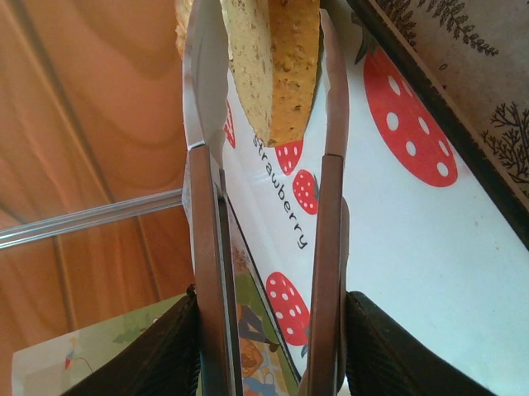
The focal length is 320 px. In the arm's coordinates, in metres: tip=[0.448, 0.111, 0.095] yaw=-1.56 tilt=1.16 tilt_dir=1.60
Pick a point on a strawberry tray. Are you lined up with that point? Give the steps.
Strawberry tray: at (430, 247)
Spot straight below the gripper: (457, 242)
Error right in the image ≈ -0.011 m
Error up in the image ≈ -0.009 m
Image right, in the arm's axes = (cos(yaw), sin(yaw)) = (cos(-1.56), sin(-1.56)) = (0.011, -1.000)
Image up, in the arm's axes = (-sin(yaw), cos(yaw)) = (1.000, 0.011)
Move = error right × image right + error up × image up = -0.011 × (0.011, -1.000) + (-0.009) × (1.000, 0.011) = (-0.009, 0.011) m
Goal = tip + move = (0.448, 0.111) + (-0.009, 0.011) = (0.439, 0.122) m
Distance to move = √((-0.009)² + 0.011²) = 0.014 m
Lined up (within 0.02 m)? 0.014 < 0.02, so yes
